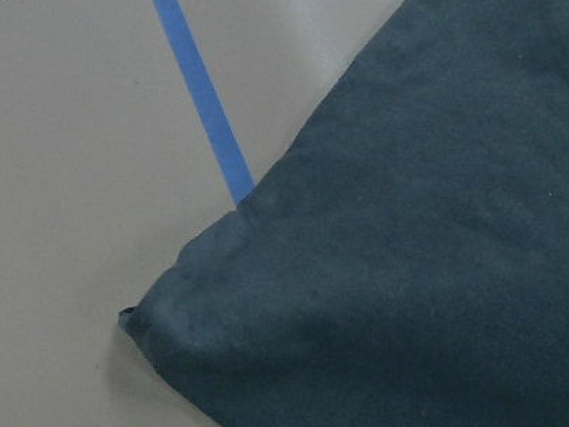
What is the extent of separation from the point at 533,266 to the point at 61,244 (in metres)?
0.176

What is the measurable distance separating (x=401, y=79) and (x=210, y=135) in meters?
0.084

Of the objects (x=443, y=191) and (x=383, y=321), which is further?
(x=443, y=191)

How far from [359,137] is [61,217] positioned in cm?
12.2

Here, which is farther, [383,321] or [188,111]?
[188,111]

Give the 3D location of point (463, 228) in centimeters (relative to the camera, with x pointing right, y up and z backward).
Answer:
(6.7, -0.6, -25.0)

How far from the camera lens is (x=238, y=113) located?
10.50 inches

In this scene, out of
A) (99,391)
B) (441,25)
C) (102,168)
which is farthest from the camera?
(441,25)

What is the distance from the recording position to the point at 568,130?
0.273m

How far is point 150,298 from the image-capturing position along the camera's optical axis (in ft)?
0.738

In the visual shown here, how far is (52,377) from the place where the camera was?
0.223 metres

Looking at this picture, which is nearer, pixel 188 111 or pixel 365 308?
pixel 365 308

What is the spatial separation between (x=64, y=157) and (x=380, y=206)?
0.125 metres

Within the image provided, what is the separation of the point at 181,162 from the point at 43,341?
86 millimetres

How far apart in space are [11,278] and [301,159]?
120 millimetres

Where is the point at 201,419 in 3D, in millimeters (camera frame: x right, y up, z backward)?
(-29, -72, -223)

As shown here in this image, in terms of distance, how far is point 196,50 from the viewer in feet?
0.903

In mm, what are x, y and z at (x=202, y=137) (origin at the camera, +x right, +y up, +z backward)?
(-33, 31, -261)

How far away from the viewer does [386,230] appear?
0.806 ft

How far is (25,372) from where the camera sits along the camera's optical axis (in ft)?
0.731

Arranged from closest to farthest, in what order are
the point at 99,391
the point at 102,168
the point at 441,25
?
1. the point at 99,391
2. the point at 102,168
3. the point at 441,25

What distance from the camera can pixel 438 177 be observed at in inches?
10.17

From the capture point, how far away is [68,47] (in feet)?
0.887
